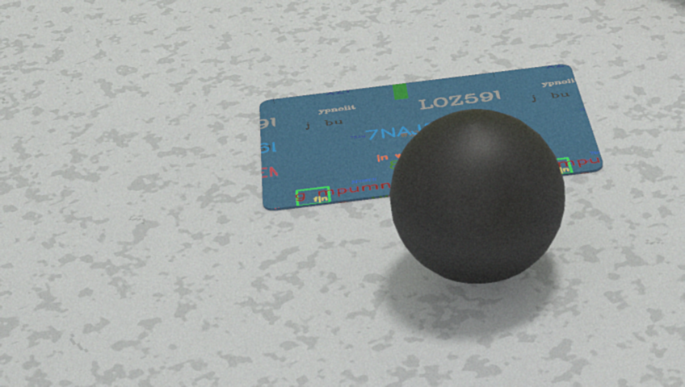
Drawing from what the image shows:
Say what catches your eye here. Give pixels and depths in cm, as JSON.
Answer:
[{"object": "card", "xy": [382, 119], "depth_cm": 47.0}]

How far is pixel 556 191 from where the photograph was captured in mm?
391

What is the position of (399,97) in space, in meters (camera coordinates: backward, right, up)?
(-0.479, 0.015, 0.026)

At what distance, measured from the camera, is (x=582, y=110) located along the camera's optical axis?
46.3 cm

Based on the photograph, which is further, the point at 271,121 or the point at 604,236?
the point at 271,121

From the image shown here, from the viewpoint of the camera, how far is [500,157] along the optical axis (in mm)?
384

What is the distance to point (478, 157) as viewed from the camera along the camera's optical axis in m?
0.383

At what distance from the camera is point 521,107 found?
1.535 feet

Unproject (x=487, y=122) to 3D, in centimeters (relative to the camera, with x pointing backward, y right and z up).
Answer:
(-39.0, 3.2, 1.6)

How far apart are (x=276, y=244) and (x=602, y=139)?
0.090m

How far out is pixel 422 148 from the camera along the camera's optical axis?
0.391 m

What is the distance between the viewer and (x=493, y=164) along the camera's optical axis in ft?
1.256

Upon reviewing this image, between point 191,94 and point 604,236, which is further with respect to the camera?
point 191,94

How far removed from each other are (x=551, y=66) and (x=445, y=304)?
107 mm

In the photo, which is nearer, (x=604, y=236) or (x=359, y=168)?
(x=604, y=236)

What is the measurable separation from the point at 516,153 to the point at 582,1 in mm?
142

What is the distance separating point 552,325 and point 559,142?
7.4cm

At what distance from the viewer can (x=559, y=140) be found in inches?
17.81
